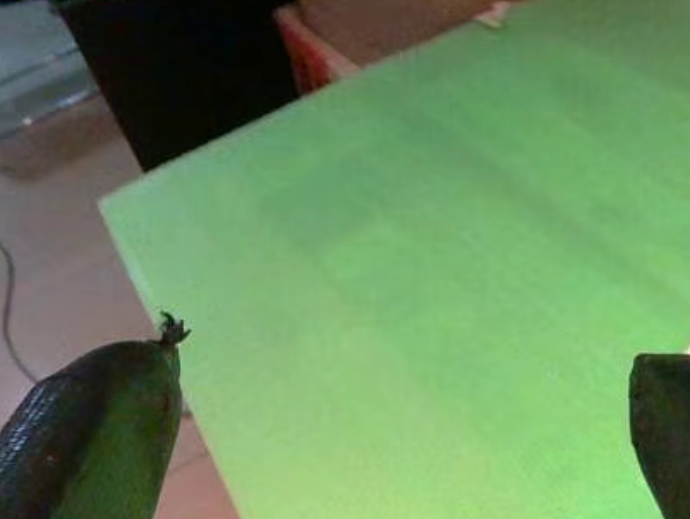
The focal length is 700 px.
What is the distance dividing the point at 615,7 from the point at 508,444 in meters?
0.40

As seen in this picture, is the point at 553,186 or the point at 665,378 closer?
the point at 665,378

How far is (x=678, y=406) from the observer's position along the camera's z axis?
0.275ft

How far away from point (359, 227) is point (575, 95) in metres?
0.18

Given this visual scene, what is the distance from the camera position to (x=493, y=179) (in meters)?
0.42

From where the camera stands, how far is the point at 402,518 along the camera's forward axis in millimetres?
271

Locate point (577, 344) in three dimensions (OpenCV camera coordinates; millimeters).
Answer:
(107, 39, 316)

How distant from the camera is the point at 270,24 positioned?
0.92 metres

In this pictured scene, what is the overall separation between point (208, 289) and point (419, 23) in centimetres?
32.1

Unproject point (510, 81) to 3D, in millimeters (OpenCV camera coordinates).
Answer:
(117, -124, 497)

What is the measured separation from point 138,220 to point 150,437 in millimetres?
405

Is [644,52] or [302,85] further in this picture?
[302,85]

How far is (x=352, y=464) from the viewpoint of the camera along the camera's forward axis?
0.970 feet

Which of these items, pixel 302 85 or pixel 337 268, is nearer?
pixel 337 268

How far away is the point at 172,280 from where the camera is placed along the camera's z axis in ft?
1.37

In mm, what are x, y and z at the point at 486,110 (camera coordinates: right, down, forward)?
(96, -99, 476)

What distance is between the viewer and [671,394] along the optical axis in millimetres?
86

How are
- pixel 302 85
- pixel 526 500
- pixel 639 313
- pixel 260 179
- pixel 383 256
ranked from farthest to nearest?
1. pixel 302 85
2. pixel 260 179
3. pixel 383 256
4. pixel 639 313
5. pixel 526 500

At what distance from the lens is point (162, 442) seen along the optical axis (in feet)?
0.30

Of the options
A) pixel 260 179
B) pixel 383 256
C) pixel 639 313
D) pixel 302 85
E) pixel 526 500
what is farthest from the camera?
pixel 302 85

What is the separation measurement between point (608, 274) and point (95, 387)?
31.0 centimetres

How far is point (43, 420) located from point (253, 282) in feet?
1.07

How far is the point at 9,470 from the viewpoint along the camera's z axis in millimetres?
65
